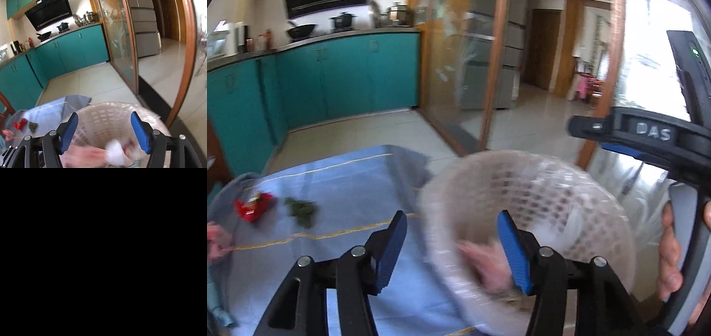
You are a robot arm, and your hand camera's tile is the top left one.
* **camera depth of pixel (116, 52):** 1.23m
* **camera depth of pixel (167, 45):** 2.38m
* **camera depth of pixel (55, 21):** 1.53m
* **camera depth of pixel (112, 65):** 1.68m
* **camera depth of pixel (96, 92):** 1.15m
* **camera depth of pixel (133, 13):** 1.25m
